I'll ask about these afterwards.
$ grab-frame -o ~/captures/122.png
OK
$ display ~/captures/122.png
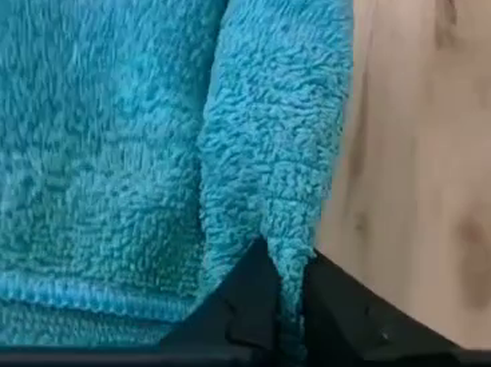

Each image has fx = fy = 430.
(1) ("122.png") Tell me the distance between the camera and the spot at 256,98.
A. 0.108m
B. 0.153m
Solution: A
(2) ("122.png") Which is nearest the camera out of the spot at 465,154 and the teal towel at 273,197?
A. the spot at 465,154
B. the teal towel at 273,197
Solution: B
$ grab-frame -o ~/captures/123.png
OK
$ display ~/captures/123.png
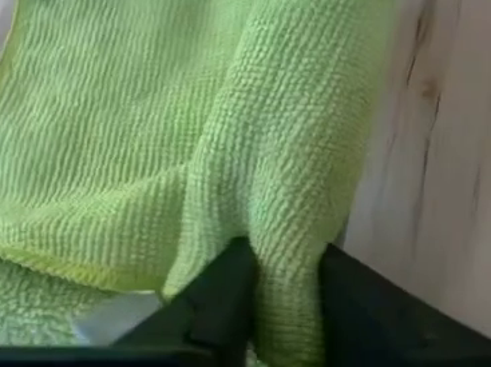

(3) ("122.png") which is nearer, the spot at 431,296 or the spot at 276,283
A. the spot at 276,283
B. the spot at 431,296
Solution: A
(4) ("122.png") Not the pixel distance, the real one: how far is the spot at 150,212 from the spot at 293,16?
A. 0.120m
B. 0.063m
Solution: B
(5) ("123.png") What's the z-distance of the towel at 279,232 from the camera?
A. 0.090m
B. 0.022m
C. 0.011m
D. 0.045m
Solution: A
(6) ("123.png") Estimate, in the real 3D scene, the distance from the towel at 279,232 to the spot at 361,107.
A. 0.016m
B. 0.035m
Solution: B
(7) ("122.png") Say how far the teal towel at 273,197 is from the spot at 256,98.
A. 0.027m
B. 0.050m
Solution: A
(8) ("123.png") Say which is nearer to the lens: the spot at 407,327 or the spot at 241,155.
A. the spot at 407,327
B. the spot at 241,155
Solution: A
